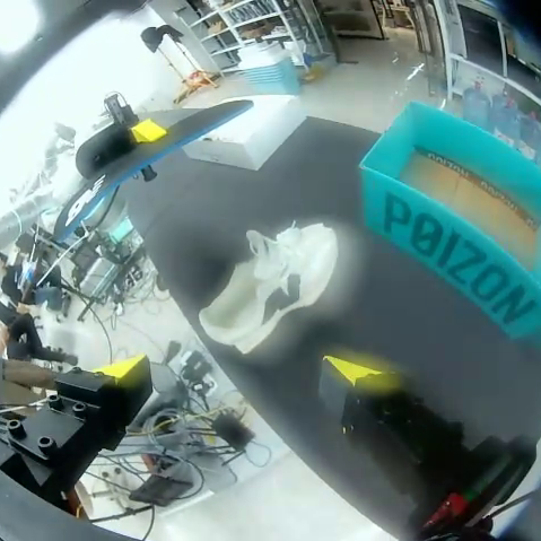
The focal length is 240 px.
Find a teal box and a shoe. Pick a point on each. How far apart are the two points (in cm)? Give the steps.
Teal box: at (441, 230), depth ≈ 24.5 cm
Shoe: at (289, 270), depth ≈ 37.6 cm
Gap in the image plane ≈ 21.6 cm
Depth gap = 37.6 - 24.5 = 13.1 cm
Straight-line distance = √(gap in the image plane² + depth gap²) = √(21.6² + 13.1²) = 25.3 cm
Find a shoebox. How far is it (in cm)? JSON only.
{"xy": [242, 144], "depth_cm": 56.4}
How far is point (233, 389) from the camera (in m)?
1.05
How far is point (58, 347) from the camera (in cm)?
229.8
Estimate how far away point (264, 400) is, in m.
0.38
